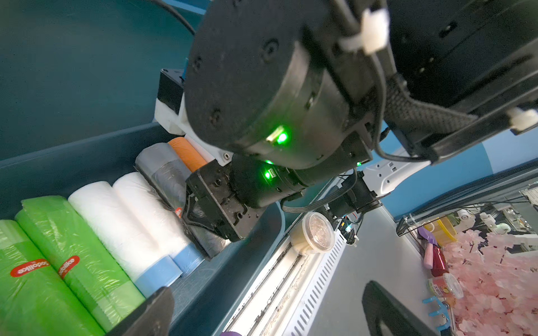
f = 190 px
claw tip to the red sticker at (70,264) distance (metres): 0.204
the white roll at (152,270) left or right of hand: left
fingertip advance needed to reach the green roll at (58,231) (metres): 0.079
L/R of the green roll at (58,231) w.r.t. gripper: left
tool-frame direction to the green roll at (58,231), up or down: down
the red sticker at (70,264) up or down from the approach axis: down
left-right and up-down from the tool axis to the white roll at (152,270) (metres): left: 0.124, then down: 0.089
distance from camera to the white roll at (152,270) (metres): 0.207
